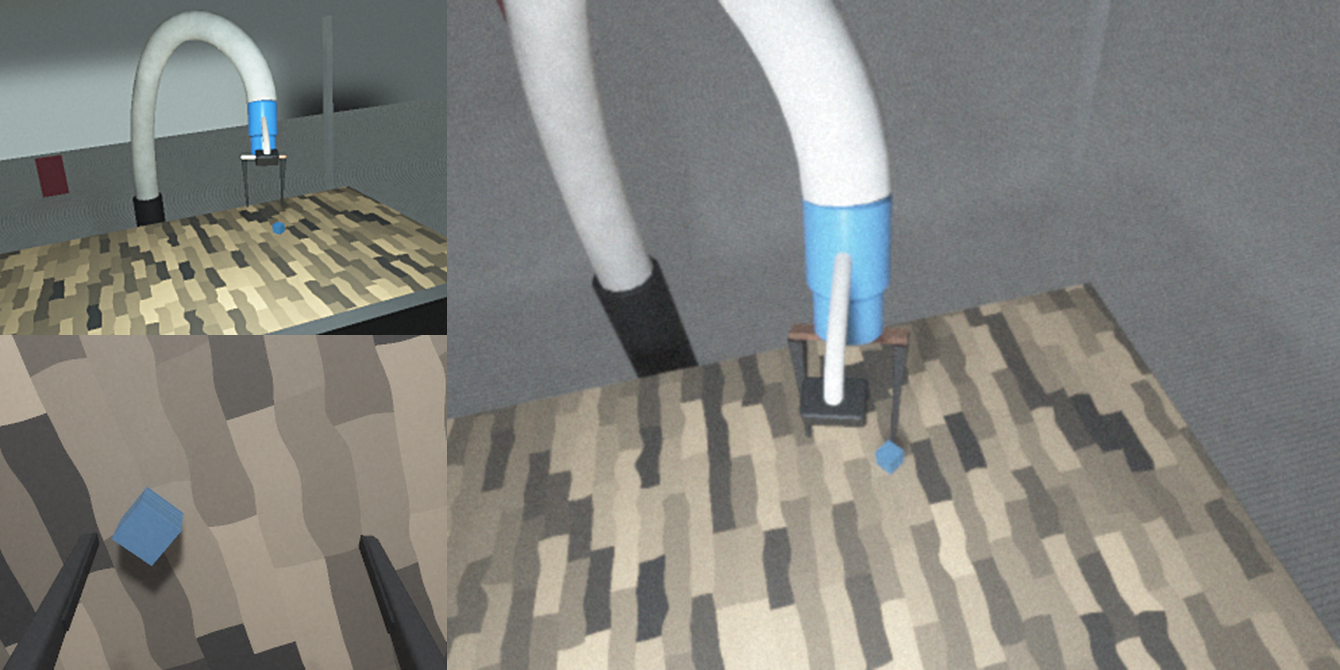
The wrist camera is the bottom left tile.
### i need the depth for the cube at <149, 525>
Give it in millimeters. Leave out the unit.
192

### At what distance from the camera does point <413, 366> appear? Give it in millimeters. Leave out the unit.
194

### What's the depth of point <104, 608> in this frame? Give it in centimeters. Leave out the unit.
22.9

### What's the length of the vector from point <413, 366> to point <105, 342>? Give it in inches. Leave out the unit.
5.1

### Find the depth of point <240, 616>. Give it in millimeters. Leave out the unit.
234

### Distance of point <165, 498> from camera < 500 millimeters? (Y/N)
Y

